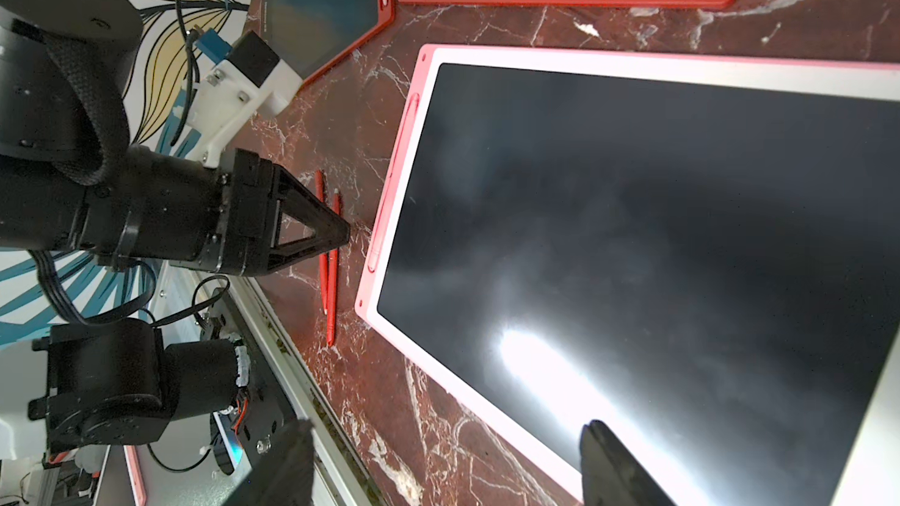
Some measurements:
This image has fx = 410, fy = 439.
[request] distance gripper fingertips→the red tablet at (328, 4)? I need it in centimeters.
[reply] 38.0 cm.
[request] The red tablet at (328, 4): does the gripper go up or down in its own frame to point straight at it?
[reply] Up.
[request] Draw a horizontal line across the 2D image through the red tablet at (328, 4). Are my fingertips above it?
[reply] No.
